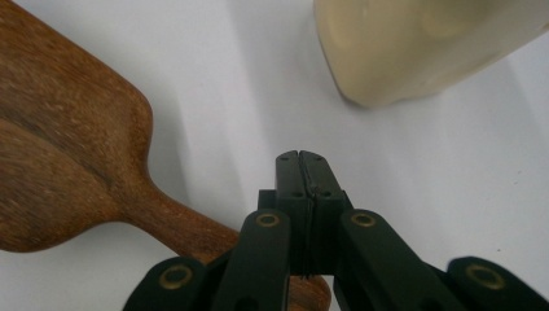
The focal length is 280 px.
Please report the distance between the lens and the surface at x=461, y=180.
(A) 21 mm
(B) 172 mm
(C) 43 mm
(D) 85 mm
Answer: B
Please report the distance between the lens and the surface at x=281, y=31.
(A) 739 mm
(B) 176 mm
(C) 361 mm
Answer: B
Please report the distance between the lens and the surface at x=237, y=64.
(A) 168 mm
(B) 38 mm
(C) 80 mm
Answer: A
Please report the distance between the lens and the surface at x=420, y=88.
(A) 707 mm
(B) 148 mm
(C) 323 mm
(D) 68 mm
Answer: B
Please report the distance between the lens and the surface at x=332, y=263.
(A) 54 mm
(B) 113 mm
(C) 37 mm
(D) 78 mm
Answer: D
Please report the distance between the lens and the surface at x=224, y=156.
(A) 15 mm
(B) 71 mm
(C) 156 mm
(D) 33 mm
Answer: C
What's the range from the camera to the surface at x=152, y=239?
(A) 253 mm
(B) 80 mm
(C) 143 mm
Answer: C
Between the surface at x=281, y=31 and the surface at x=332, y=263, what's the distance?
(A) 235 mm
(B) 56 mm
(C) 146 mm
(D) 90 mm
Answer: C
